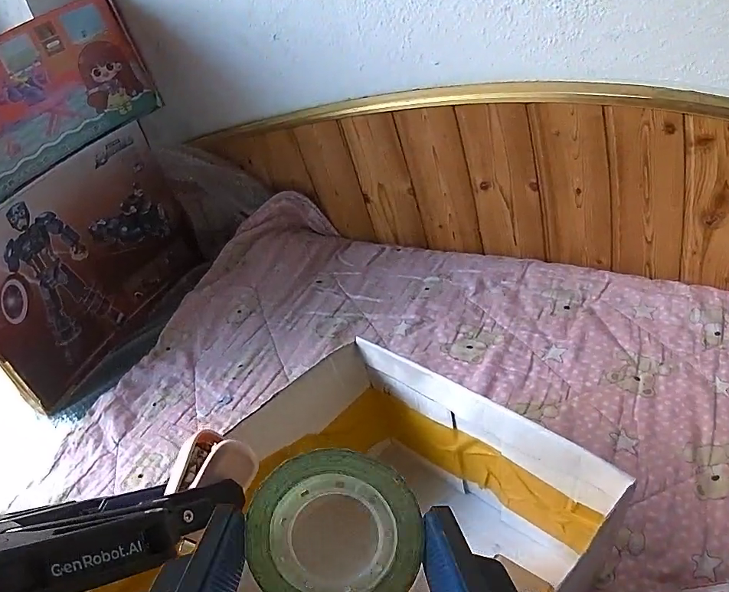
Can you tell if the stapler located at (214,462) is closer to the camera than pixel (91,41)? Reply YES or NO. YES
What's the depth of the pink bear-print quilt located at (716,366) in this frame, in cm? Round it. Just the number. 37
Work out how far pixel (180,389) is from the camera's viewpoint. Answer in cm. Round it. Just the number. 57
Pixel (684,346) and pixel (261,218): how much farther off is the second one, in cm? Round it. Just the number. 36
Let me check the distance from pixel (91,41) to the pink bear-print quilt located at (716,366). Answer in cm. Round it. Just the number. 104
